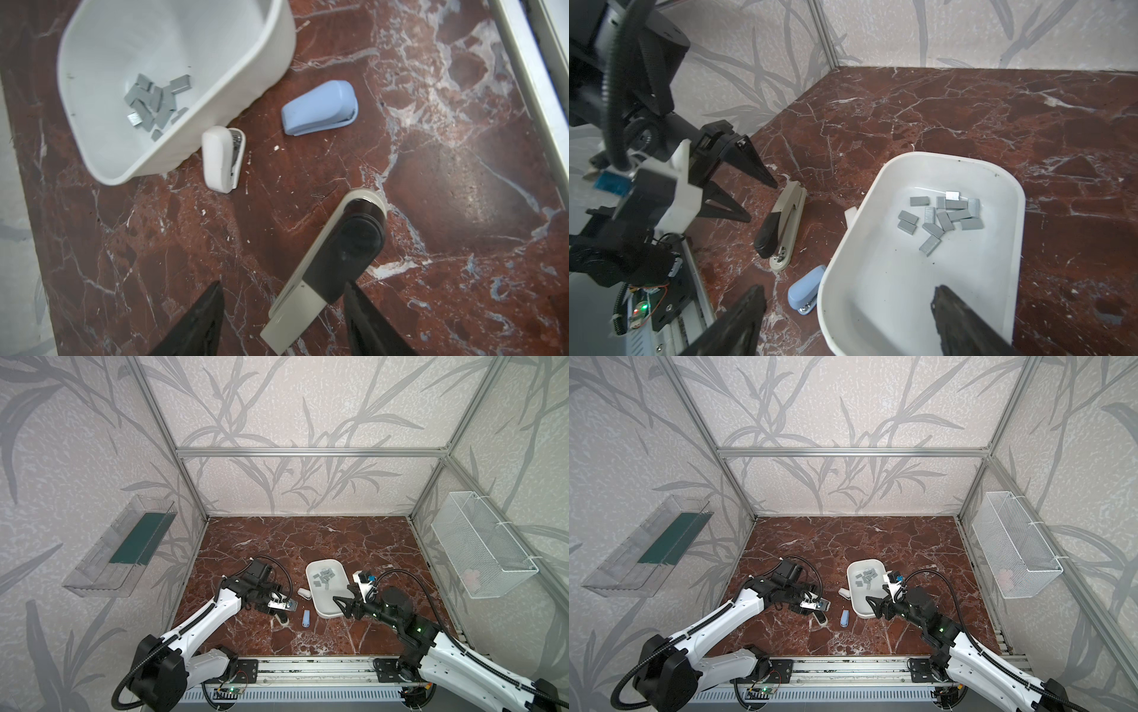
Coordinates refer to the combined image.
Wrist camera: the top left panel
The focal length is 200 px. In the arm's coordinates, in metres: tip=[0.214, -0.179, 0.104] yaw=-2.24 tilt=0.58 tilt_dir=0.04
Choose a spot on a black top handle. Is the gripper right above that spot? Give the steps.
Black top handle: pixel (338, 246)
Spot straight below the gripper: (321, 234)
Error right in the image ≈ 0.022 m
Error up in the image ≈ 0.010 m (measured parallel to the ground, though from here the point appears below the landing spot)
Image right, in the arm's axes = (cos(yaw), sin(yaw)) = (cos(-2.24), sin(-2.24)) = (-0.620, -0.784)
Image up, in the arm's axes = (-sin(yaw), cos(yaw)) = (0.784, -0.620)
Move = error right · image right + error up · image up = 0.022 · (-0.620, -0.784) + 0.010 · (0.784, -0.620) = (-0.006, -0.023) m
Target = tip + move = (0.214, -0.179) + (-0.006, -0.023) = (0.208, -0.202) m
Length of the move = √((-0.006)² + (-0.023)²) = 0.024 m
Lined up (within 0.02 m)? 0.024 ≥ 0.02, so no
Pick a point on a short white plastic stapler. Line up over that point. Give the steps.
Short white plastic stapler: pixel (220, 159)
Spot straight below the gripper: (321, 234)
Error right in the image ≈ -0.087 m
Error up in the image ≈ 0.063 m
Image right, in the arm's axes = (cos(yaw), sin(yaw)) = (cos(-2.24), sin(-2.24)) = (-0.620, -0.784)
Image up, in the arm's axes = (-sin(yaw), cos(yaw)) = (0.784, -0.620)
Move = error right · image right + error up · image up = -0.087 · (-0.620, -0.784) + 0.063 · (0.784, -0.620) = (0.103, 0.029) m
Target = tip + move = (0.214, -0.179) + (0.103, 0.029) = (0.317, -0.150) m
Length of the move = √(0.103² + 0.029²) = 0.107 m
Already lined up (within 0.02 m)? 0.107 ≥ 0.02, so no
